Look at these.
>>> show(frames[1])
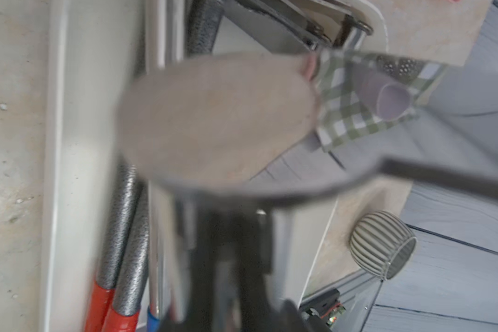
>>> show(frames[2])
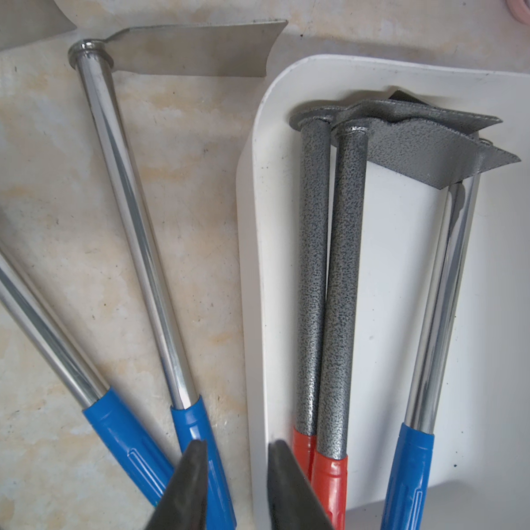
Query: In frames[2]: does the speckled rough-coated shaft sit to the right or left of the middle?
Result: Right
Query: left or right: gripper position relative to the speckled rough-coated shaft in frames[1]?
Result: Right
